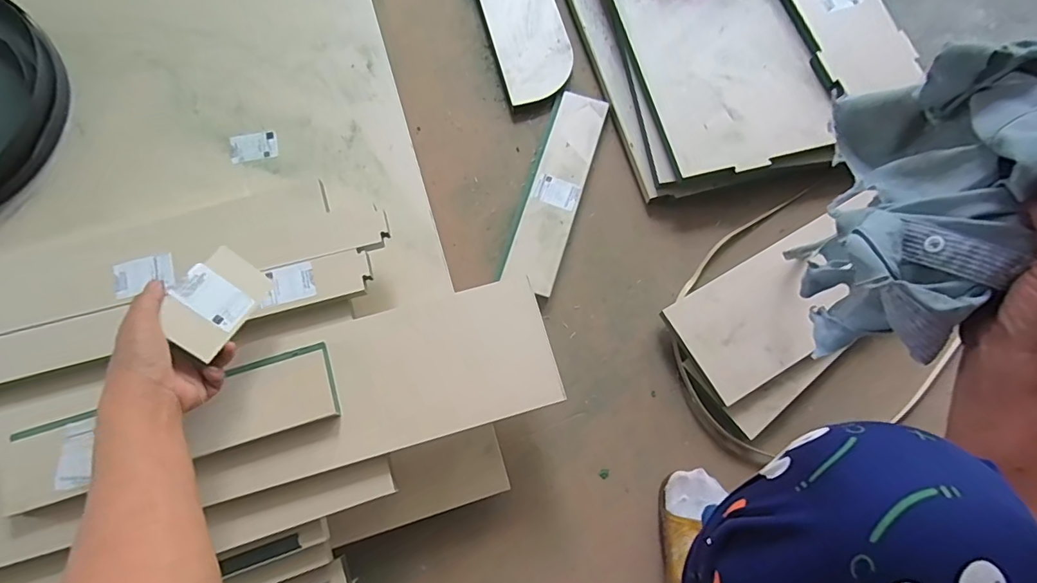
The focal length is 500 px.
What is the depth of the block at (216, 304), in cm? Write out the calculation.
Edge pixels: (246, 261), (172, 344)
Real size: about 10.0 cm
Size in the image = sqrt((246 - 172)^2 + (344 - 261)^2) = 111 px
Depth = focal length * real size / size in the image = 500 * 10.0 / 111 = 45.0 cm
